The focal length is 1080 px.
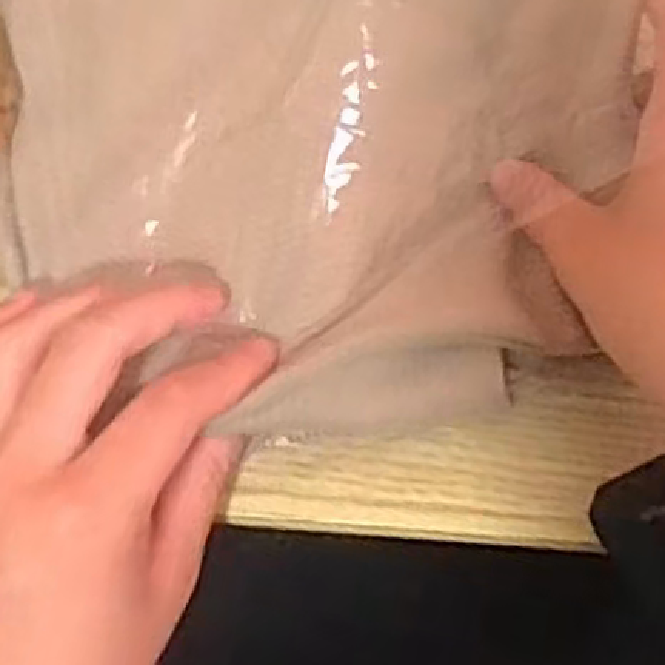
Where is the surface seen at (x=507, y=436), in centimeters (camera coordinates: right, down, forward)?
(5.7, 3.3, 35.8)

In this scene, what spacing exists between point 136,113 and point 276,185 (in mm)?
55

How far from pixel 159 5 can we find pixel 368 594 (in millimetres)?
298

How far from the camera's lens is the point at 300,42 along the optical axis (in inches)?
14.23

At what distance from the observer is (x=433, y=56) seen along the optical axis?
35.6cm

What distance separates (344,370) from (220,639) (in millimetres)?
233

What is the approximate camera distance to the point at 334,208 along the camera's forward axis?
1.136 feet

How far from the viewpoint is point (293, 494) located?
0.36 meters

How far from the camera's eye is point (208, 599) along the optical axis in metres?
0.52

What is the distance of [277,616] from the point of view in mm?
523

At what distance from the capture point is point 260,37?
14.27 inches

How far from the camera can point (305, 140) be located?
0.35 metres

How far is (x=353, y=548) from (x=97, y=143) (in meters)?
0.26

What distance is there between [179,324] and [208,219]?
0.04m

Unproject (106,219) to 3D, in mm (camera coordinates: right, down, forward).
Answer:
(-75, -38, 357)

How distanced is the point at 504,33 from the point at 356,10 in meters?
0.05

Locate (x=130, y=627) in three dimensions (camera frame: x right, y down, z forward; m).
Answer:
(-0.054, 0.078, 0.301)

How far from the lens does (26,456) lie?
0.29 meters
